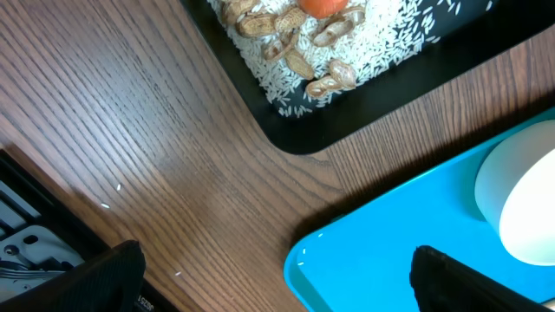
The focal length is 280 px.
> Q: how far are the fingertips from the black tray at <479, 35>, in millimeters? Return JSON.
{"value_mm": 182}
